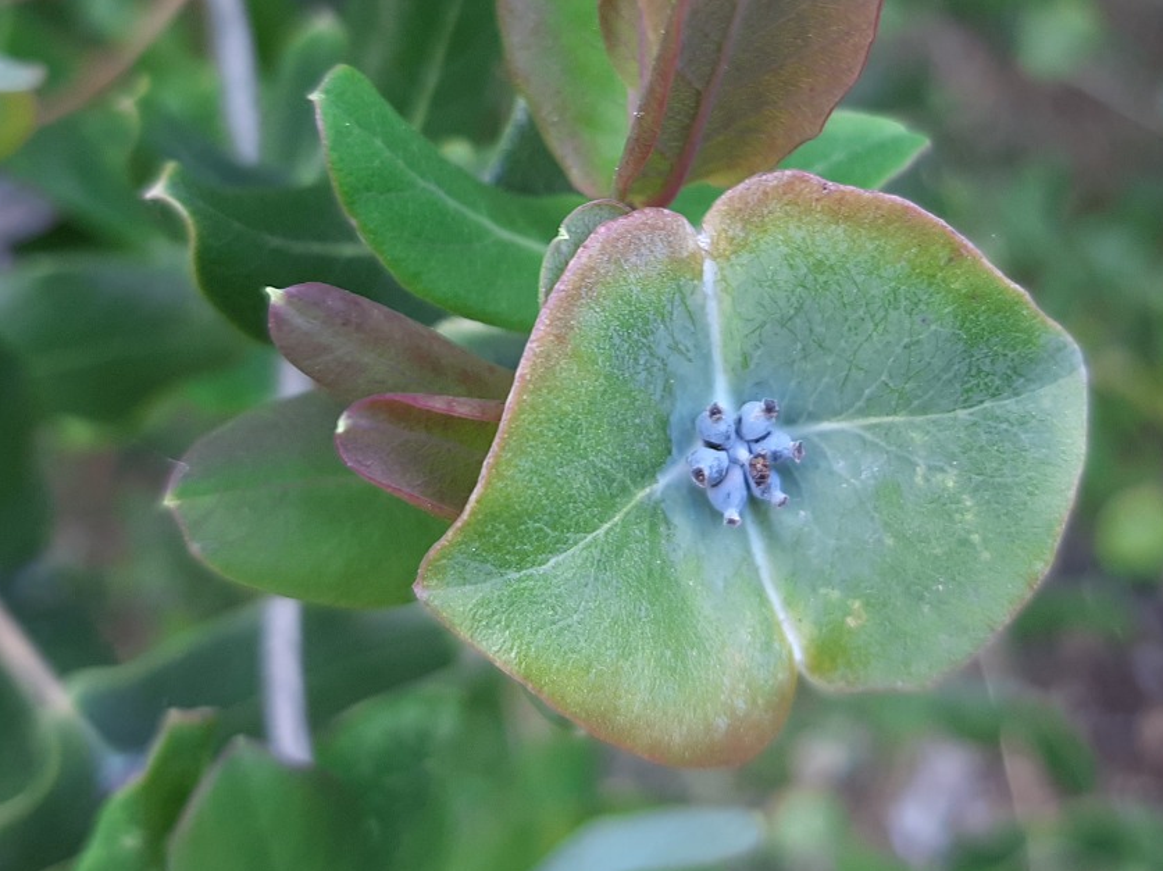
depth at the flower bud cluster - 0.120 m
camera range to the green leaf located at 866,482 - 0.121 m
depth to the point at 631,425 - 0.116 m
the point at 807,514 distance from viewpoint - 0.124 m
